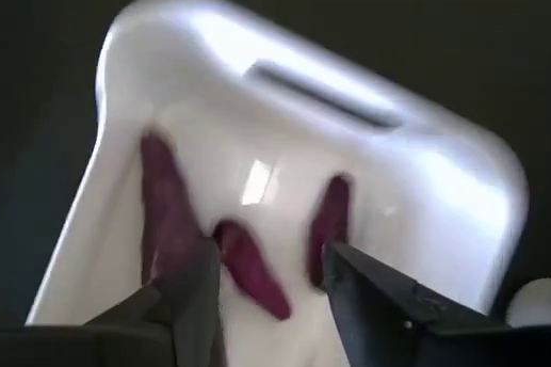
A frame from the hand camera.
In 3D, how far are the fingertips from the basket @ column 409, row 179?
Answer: approximately 11.4 cm
